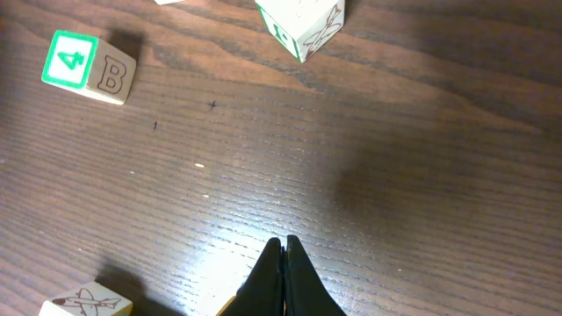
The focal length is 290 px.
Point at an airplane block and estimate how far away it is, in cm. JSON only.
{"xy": [90, 301], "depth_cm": 14.9}
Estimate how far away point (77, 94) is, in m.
0.181
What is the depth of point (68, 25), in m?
0.188
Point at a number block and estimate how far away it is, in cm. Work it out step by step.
Location: (89, 68)
Edges: (82, 94), (98, 39)
Apparent span = √((98 - 82)² + (94 - 39)²) = 57 px
True span ≈ 2.9 cm
Depth = focal length × true span / apparent span = 290 × 2.9 / 57 = 14.8 cm
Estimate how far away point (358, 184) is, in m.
0.144
